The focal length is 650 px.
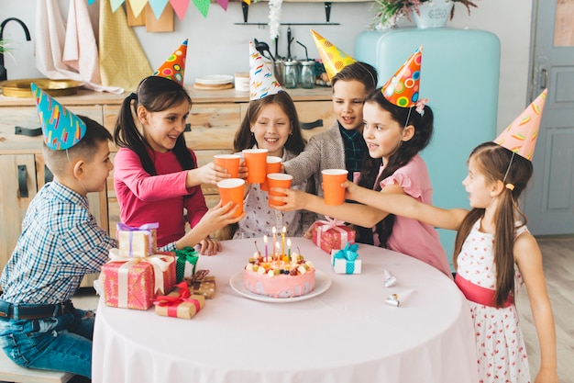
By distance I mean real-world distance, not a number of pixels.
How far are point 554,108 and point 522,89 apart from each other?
273 millimetres

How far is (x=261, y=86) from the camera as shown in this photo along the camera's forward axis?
245cm

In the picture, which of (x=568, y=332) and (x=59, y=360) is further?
(x=568, y=332)

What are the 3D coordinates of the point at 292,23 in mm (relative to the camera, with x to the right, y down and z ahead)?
(32, -1066, 4160)

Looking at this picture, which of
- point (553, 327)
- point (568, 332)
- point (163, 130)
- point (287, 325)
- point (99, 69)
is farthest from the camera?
point (99, 69)

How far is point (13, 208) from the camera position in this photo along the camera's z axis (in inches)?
141

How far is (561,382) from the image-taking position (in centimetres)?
273

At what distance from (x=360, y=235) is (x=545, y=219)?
111 inches

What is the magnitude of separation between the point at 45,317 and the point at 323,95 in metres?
2.14

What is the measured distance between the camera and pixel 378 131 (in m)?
2.20

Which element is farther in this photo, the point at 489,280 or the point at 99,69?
the point at 99,69

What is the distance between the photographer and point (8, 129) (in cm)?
349

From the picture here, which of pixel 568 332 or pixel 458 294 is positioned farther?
pixel 568 332

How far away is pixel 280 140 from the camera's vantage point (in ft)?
8.32

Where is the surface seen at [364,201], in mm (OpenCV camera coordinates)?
(244, 32, 2059)

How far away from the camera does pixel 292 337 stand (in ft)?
4.88

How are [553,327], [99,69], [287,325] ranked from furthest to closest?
[99,69]
[553,327]
[287,325]

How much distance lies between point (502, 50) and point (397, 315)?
3221mm

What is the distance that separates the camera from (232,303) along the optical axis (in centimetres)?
169

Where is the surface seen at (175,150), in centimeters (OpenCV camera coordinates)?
(-43, -16, 254)

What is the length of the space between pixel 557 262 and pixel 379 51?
1.83m

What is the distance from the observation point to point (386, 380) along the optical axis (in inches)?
55.5
